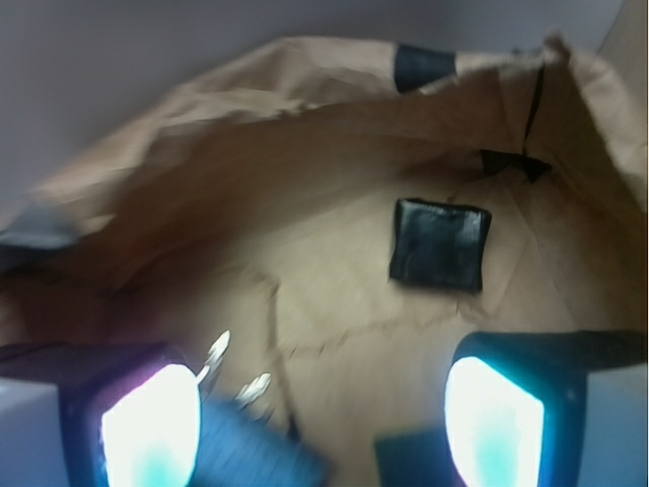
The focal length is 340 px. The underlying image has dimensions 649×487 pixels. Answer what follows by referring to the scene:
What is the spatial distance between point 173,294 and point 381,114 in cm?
15.4

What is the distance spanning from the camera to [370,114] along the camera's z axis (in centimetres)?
14.6

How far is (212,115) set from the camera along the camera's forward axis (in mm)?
123

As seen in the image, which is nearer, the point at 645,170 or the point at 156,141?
the point at 645,170

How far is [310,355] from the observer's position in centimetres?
18.1

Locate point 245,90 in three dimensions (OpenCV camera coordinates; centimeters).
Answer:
(-2.4, -6.0, 12.6)

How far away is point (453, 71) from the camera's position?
0.318 feet

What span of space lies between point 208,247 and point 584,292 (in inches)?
8.17

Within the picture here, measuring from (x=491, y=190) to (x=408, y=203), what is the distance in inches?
2.39

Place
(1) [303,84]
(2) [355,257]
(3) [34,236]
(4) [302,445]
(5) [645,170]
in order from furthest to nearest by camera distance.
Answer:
1. (2) [355,257]
2. (4) [302,445]
3. (1) [303,84]
4. (3) [34,236]
5. (5) [645,170]

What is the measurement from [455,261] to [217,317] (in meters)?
0.13

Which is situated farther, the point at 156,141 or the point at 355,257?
the point at 355,257

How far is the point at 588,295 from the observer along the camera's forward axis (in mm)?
160

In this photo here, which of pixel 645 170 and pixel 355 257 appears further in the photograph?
pixel 355 257

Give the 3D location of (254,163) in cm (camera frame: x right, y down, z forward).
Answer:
(-2.9, -4.4, 17.6)

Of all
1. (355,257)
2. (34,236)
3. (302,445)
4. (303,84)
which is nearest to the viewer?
(34,236)

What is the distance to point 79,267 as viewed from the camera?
152 mm

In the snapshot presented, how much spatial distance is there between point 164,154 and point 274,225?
0.291ft

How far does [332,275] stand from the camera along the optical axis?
0.634 feet

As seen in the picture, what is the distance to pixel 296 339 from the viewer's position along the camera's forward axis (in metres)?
0.18

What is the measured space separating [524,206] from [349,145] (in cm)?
10.1

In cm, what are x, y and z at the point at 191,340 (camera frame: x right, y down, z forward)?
(-6.8, 5.4, 19.2)

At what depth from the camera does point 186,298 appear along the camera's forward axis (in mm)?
200
